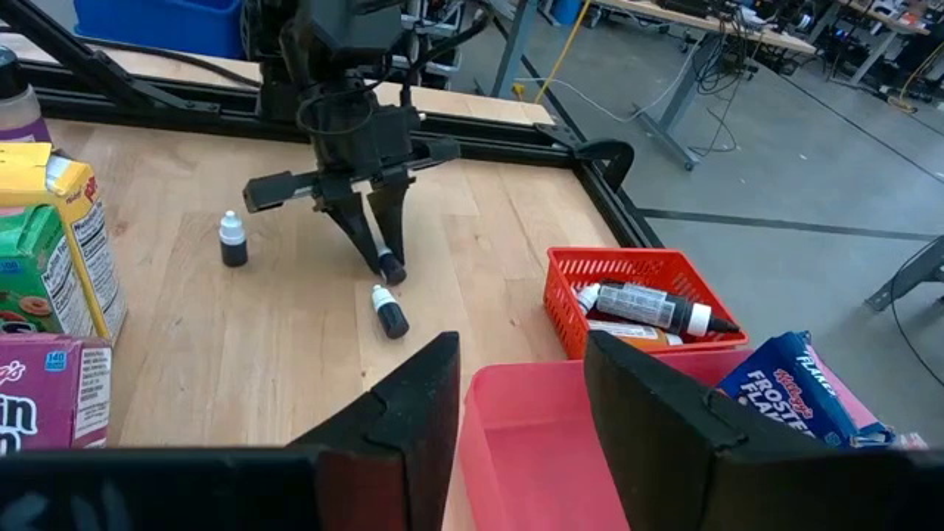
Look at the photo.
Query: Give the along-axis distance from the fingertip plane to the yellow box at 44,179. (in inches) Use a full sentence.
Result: Only counting the approach direction, the yellow box at 44,179 is forward of the fingertip plane by 5.3 inches.
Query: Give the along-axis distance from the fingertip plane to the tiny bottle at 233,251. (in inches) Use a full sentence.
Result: Only counting the approach direction, the tiny bottle at 233,251 is forward of the fingertip plane by 10.1 inches.
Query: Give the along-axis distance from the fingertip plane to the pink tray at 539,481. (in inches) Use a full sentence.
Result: Only counting the approach direction, the pink tray at 539,481 is forward of the fingertip plane by 6.0 inches.
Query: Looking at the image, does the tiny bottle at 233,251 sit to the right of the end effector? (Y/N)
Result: N.
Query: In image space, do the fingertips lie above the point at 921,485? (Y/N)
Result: Y.
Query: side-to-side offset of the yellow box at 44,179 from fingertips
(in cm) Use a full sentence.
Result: For the fingers to line up with the yellow box at 44,179, the hand should shift 22.1 centimeters to the left.
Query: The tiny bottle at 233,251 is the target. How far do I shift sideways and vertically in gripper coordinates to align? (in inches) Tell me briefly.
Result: It's 7.9 inches to the left and 2.5 inches down.
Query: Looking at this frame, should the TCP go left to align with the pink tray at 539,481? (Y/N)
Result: N.
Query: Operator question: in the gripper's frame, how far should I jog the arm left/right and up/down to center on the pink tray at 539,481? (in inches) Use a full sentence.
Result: The gripper should go 1.3 inches to the right and 7.5 inches down.
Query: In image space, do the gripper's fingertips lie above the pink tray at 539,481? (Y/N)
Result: Y.
